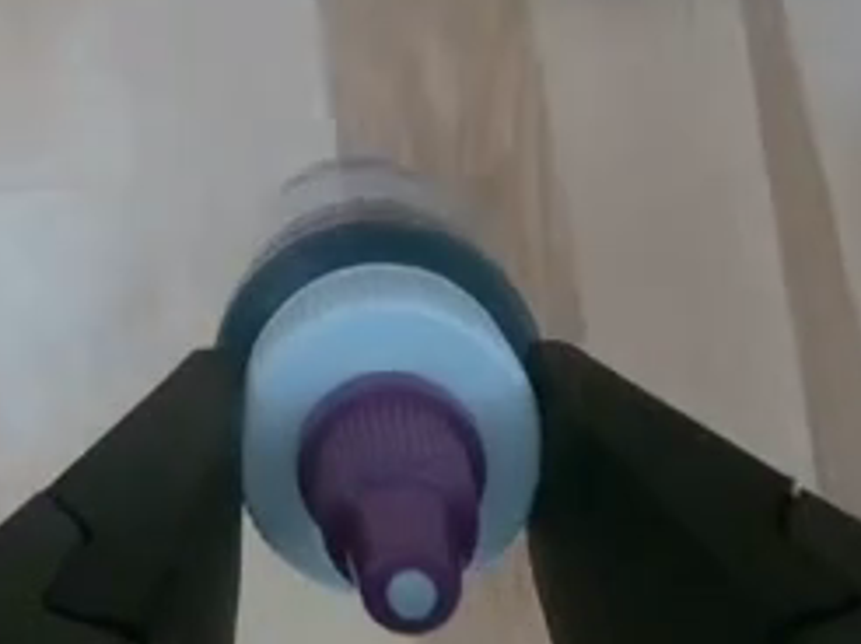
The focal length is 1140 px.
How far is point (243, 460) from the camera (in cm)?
10.0
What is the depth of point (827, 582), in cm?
6.2
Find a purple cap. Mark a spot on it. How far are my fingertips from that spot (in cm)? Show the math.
Where the fingertips would meet: pixel (392, 398), depth: about 11.0 cm
Purple cap: pixel (393, 449), depth: about 9.1 cm
Ahead = object depth - fingertip depth = 9.1 - 11.0 = -1.9 cm
Right of the fingertips: about -0.2 cm
Down from the fingertips: about 0.1 cm
Distance = sqrt(ahead^2 + right^2 + down^2) = sqrt((-1.9)^2 + (-0.2)^2 + 0.1^2) = 1.9 cm
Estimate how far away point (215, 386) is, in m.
0.095
